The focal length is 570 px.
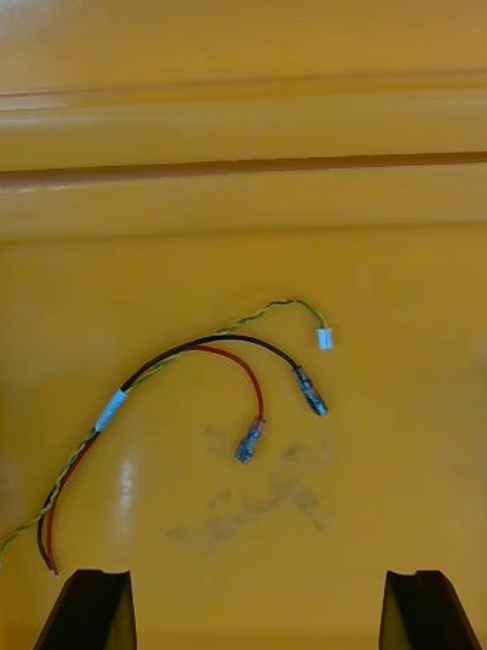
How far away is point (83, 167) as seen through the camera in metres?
0.15

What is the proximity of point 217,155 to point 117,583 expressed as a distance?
0.10 m

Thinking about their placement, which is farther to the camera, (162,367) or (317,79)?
(162,367)

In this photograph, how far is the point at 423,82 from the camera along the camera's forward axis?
18.7 centimetres

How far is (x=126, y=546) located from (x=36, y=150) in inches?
8.04

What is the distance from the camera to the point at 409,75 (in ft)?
0.62

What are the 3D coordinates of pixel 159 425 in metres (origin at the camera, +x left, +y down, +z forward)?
(0.037, 0.044, 0.251)

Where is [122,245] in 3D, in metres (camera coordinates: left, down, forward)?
(0.047, -0.031, 0.221)

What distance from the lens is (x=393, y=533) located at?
0.27 meters

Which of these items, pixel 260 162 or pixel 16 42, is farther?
pixel 16 42

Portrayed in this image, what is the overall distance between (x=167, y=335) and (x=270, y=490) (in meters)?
0.09

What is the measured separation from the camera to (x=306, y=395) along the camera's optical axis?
0.24m

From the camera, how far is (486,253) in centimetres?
21.1

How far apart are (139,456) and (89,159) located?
15.3 centimetres

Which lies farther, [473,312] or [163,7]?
[473,312]

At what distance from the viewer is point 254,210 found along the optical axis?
0.15m

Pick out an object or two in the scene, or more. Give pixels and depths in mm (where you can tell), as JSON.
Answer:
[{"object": "cable", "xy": [112, 410]}, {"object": "double bin walls", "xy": [273, 165], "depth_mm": 142}]

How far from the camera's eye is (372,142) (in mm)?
138
